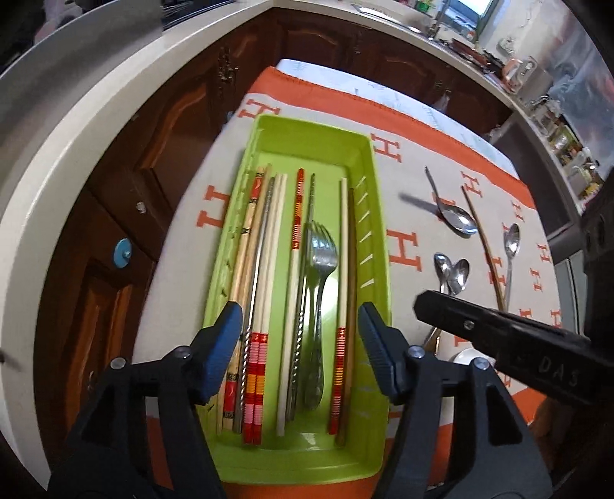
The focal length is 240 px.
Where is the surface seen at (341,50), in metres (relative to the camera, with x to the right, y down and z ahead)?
(0.144, -0.685, 0.629)

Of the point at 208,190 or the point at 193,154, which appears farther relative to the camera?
the point at 193,154

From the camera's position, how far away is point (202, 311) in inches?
6.37

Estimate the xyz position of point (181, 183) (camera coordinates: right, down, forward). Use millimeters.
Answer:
(-219, -108, 385)

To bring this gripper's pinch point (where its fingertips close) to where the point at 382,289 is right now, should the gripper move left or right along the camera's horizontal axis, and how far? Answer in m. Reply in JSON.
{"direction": "right", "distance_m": 0.058}

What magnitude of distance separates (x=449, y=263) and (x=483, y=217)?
14.0cm

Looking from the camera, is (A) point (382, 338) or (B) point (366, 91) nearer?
(A) point (382, 338)

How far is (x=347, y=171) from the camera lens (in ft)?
0.822

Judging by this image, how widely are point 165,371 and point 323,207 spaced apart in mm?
191

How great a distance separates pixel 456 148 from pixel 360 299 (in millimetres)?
369

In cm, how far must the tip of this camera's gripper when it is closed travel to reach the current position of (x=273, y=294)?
5.3

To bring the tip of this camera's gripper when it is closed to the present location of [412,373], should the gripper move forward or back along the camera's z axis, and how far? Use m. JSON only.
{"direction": "back", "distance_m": 0.063}

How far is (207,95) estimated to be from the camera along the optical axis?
378 mm

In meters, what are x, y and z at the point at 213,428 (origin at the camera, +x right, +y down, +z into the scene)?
(-0.063, 0.133, 0.122)

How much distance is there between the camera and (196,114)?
363mm

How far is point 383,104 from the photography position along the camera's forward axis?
0.362 metres

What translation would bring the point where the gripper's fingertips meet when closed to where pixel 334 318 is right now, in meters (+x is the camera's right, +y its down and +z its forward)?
(0.027, 0.025, 0.050)

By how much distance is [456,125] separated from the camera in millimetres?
420

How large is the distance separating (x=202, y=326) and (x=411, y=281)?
0.629 feet

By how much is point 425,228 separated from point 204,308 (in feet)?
0.780

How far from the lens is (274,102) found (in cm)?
28.1

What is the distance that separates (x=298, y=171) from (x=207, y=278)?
0.448ft

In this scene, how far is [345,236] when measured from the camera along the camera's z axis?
210mm

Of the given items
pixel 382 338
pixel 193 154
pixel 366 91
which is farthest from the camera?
pixel 193 154

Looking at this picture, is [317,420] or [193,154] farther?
[193,154]

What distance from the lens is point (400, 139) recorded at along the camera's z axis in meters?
0.309

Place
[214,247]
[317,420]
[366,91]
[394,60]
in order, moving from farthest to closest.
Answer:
1. [394,60]
2. [366,91]
3. [214,247]
4. [317,420]
